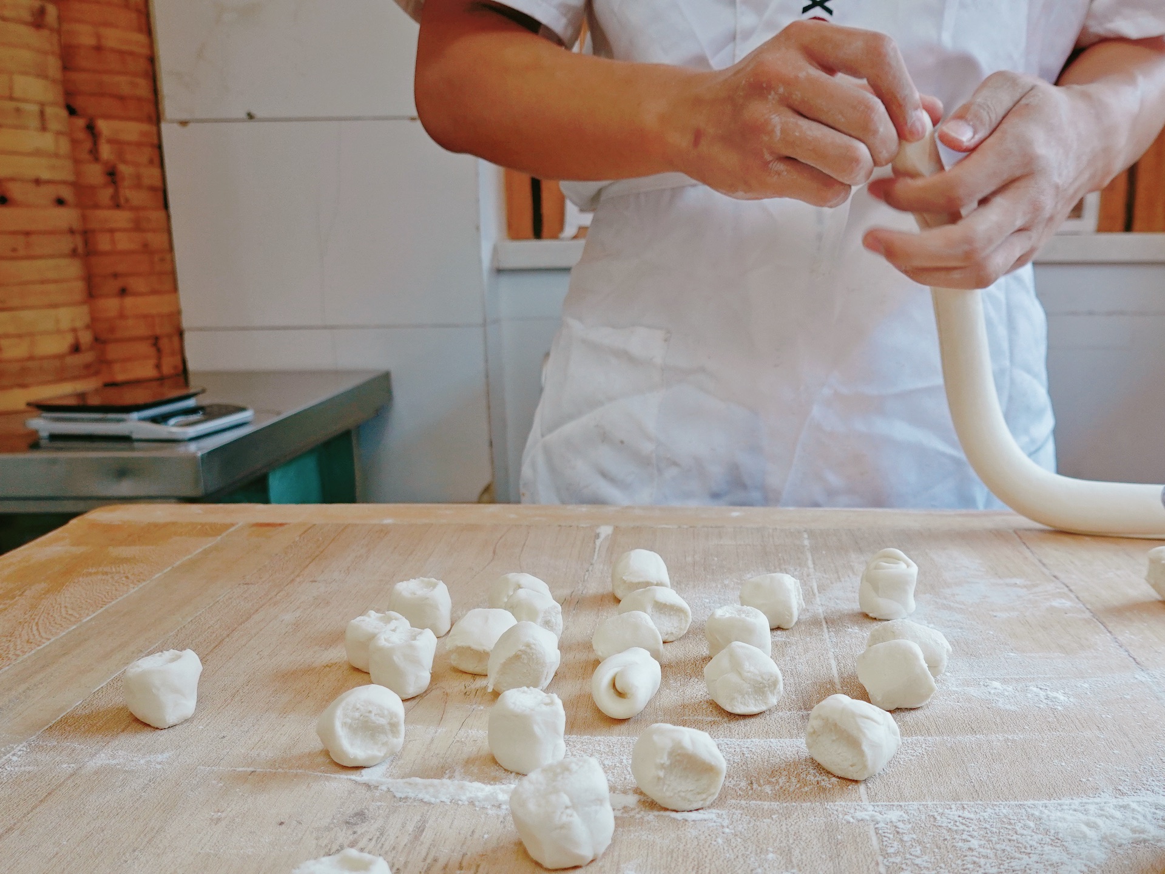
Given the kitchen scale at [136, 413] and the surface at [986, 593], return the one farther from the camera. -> the kitchen scale at [136, 413]
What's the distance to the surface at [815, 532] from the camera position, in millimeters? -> approx. 935 mm
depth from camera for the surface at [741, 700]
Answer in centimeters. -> approx. 71.3 cm
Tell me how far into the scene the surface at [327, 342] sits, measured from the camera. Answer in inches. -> approx. 66.7 in
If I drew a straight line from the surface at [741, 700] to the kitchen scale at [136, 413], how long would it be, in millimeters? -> approx. 689 mm
